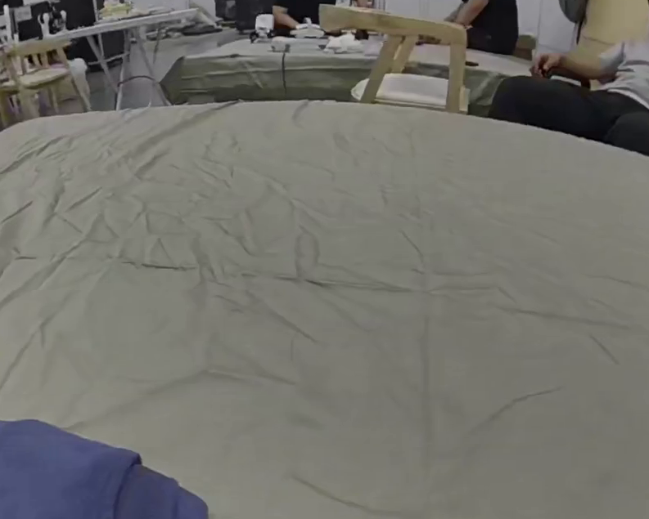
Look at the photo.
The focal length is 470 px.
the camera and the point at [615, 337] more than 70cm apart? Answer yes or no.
No
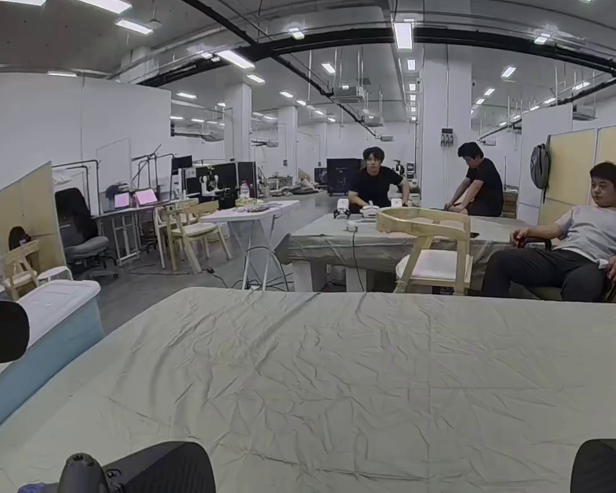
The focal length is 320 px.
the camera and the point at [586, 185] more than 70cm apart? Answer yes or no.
Yes
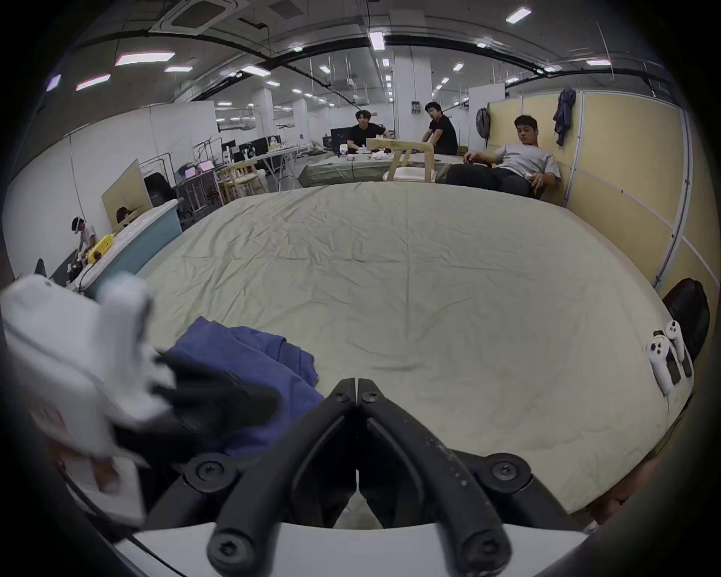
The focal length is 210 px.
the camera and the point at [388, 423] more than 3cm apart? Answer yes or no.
Yes
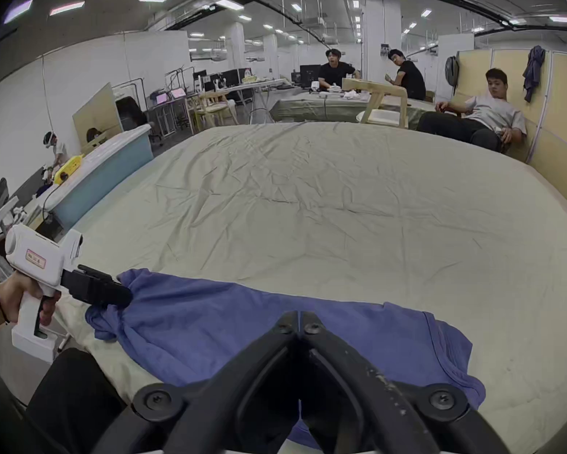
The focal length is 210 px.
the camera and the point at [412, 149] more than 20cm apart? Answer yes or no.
Yes
